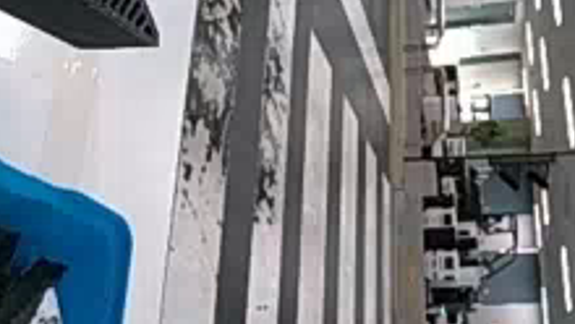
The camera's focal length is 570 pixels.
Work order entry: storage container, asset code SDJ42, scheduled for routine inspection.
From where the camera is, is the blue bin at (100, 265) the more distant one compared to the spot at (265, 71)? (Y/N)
N

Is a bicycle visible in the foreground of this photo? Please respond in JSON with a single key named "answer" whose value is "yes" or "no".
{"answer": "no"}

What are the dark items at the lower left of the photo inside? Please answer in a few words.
Inside a blue container.

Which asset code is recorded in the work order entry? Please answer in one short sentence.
The recorded asset code is SDJ42.

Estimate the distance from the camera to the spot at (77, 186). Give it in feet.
1.8 feet

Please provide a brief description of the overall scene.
The photo shows an indoor space that appears turned on its side, with a smooth white surface and a blue container at the left. Grey and white stripes, some with dark, worn-looking patches, run through the middle. An office-like area with furniture and bright ceiling lights is visible in the background on the right.

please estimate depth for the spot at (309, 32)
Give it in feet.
13.3 feet

